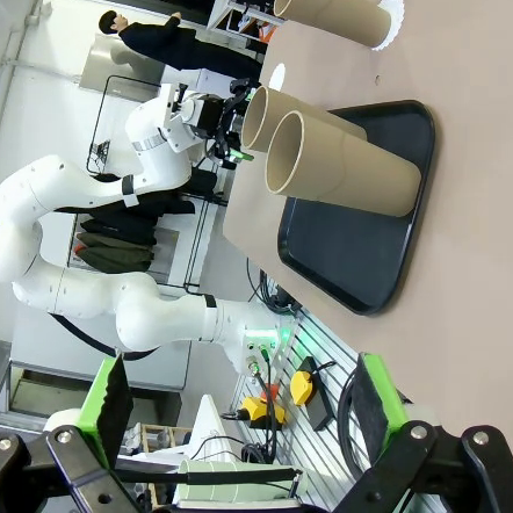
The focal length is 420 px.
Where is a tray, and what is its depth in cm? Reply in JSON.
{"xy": [348, 251], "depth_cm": 55.3}
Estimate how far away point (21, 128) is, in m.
3.928
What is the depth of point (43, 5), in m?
3.778
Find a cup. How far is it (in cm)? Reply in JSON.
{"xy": [319, 161], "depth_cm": 38.2}
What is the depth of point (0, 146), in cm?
392.2
